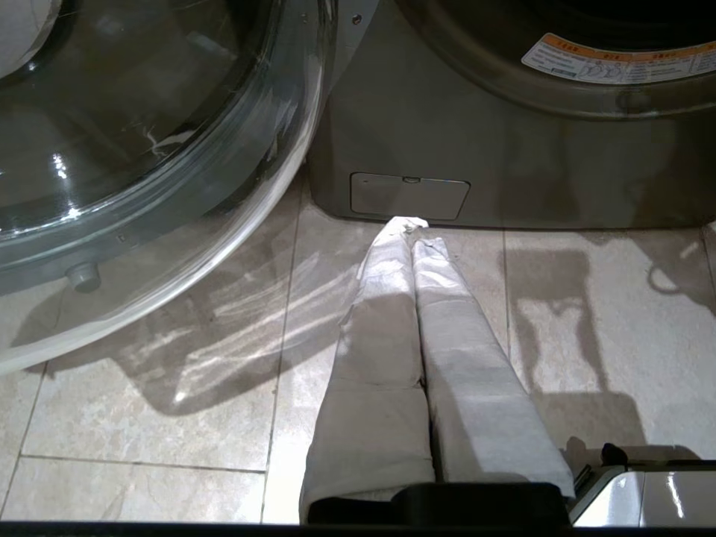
(1) Distance of the spot at (323, 267) from the lens? [centimeters] Digits only.
Solution: 74.9
(2) Work out how far the spot at (505, 211) is from the camera's viewpoint. [centimeters] Digits only.
Solution: 70.7
(3) Where along the depth axis is the spot at (388, 109), counting from the camera? [centimeters] Digits only.
Solution: 52.2
(4) Camera-wise, the spot at (467, 29) or the spot at (535, 370), which is closer?
Solution: spot at (467, 29)
(5) Judging by depth only, is the spot at (338, 250) nearer to the viewer than the spot at (620, 115)? Answer yes or no.
Solution: No
